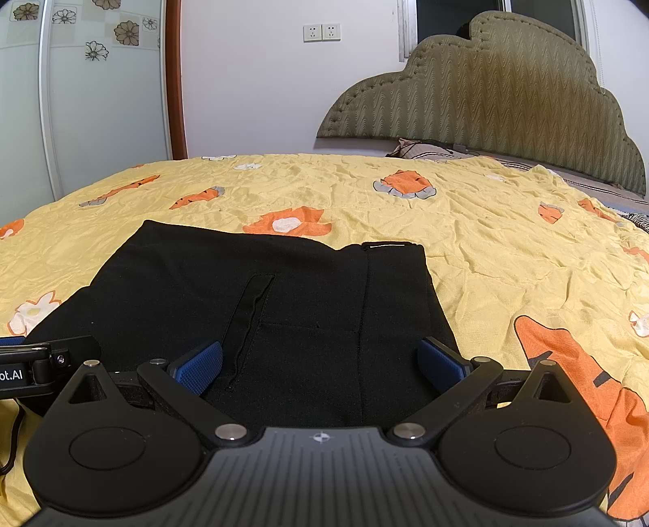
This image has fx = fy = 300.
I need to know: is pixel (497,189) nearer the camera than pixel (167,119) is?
yes
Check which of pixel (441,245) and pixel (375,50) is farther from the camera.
pixel (375,50)
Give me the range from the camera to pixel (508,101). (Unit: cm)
105.3 cm
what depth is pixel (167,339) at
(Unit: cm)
14.6 cm
